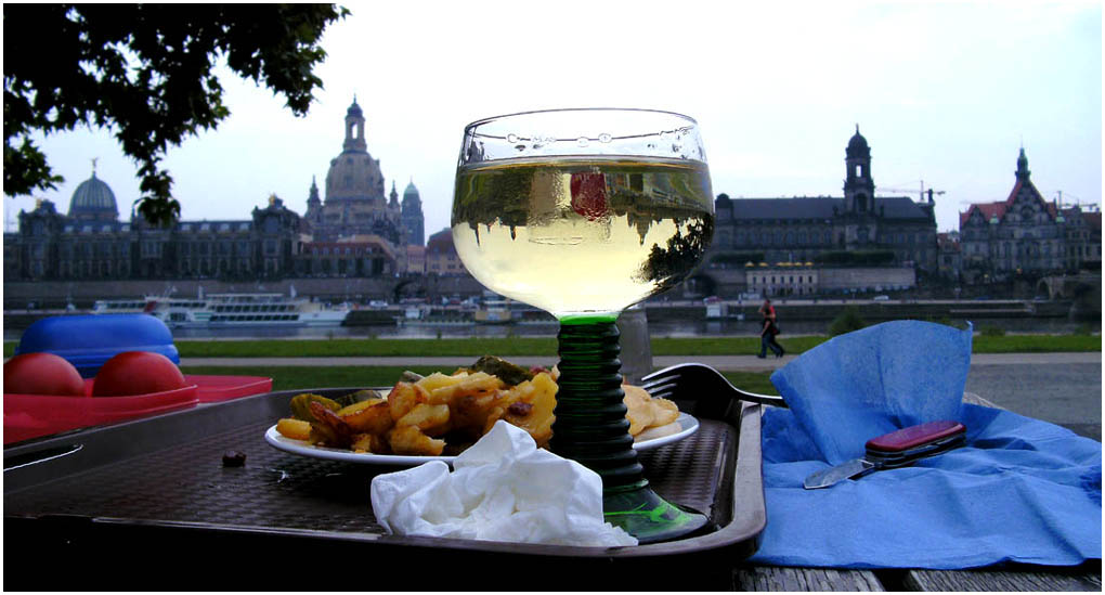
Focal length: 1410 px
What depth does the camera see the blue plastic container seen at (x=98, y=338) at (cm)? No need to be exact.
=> It's about 124 cm away.
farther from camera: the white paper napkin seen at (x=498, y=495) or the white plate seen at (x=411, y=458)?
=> The white plate is further.
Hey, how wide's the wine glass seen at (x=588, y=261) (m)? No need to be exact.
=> Around 0.10 m, I'd say.
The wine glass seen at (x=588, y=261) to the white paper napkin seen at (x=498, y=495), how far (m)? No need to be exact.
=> They're about 0.10 m apart.
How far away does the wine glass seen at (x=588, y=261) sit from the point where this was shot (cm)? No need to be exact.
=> Maybe 58 cm.
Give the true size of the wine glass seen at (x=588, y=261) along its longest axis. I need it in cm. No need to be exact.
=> About 18 cm, I think.
